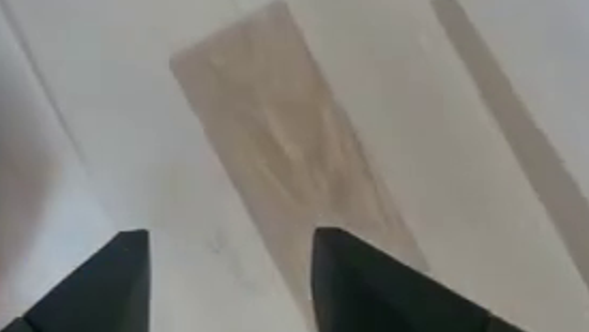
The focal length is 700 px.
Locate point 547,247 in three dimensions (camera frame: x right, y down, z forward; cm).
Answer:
(8.7, 2.8, 26.4)

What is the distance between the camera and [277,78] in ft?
0.835

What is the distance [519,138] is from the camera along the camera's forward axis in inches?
10.33

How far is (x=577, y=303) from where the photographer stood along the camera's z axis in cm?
26.5

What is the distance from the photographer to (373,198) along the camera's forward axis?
258 mm

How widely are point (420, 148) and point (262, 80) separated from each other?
2.43 inches

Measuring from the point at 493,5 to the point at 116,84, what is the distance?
0.454ft

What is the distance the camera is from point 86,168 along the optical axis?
0.249 meters

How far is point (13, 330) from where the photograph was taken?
68 millimetres

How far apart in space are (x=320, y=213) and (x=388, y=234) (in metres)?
0.025

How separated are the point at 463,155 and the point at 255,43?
0.276 feet

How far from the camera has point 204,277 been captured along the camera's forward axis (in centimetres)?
25.3

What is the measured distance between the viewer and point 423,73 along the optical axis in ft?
0.850

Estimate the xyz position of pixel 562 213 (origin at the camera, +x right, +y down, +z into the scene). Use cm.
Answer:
(9.2, 1.6, 26.4)

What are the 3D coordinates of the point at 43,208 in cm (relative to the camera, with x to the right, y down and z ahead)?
(-9.3, 1.6, 24.7)

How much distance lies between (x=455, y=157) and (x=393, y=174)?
0.074 ft

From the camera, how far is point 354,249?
0.330 ft

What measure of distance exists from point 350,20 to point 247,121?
0.170 ft
